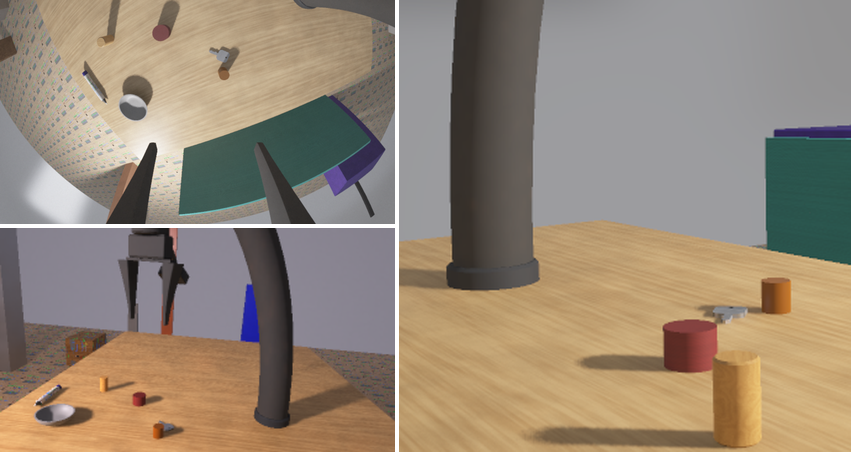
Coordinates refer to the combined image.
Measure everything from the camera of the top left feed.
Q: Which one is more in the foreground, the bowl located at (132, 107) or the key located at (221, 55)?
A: The key
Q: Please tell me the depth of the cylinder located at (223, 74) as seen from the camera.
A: About 31.4cm
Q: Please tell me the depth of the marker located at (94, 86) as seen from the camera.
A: About 33.8cm
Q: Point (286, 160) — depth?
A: About 58.1cm
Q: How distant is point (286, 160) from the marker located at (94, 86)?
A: About 78.7cm
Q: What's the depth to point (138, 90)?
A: About 36.2cm
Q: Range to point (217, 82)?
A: About 35.2cm
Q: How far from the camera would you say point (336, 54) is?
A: About 28.6cm
